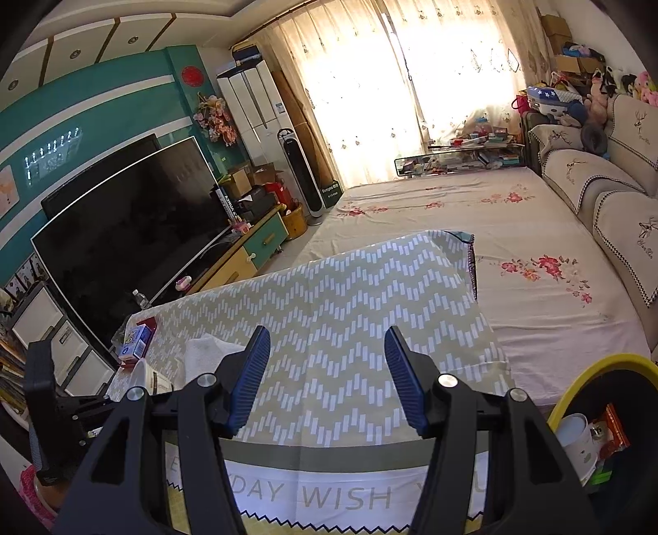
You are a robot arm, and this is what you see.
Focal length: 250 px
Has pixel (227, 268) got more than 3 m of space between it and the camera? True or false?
false
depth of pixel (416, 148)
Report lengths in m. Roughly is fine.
2.2 m
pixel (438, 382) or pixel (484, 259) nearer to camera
pixel (438, 382)
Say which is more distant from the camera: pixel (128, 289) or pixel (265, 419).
pixel (128, 289)
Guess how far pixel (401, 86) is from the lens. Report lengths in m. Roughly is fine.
1.9 m
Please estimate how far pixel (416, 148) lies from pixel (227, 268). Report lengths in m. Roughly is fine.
2.1 m
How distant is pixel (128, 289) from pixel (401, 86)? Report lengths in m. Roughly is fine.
2.8 m
